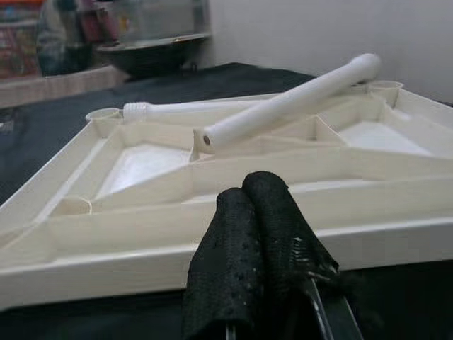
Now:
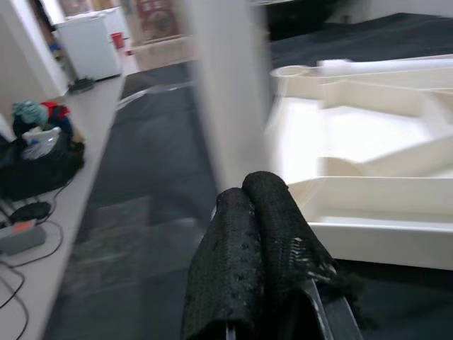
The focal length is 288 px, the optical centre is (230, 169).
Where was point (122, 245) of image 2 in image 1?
out of view
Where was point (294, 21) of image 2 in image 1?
[149, 63]
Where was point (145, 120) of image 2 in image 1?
out of view
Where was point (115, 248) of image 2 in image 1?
out of view
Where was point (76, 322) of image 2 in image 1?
out of view
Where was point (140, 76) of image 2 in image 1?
out of view
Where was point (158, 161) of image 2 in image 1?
out of view
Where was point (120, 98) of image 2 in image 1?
out of view
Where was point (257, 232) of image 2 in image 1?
on the gripper
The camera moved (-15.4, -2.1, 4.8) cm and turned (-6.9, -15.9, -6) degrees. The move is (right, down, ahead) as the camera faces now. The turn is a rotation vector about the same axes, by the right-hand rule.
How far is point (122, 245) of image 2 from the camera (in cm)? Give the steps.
Match in image 1: out of view, so can't triangulate
Depth by eye ≈ 24.5 cm
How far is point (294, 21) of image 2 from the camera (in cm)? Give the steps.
Match in image 1: (149, 63)
Lens distortion: small
Without the rotation = (149, 63) rotated by (6.9, 15.9, 6) degrees = (242, 22)
Disparity in x = 242 - 294 = -52 px
Pixels from centre = 242 - 230 = 12 px
Depth = (focal length × move right - pixels from centre × move ahead) / disparity = (288 × (-15.4) - 12 × 4.8) / (-52) = (-4435.2 - 57.6) / (-52) = -4492.8 / (-52) = 86.4 cm
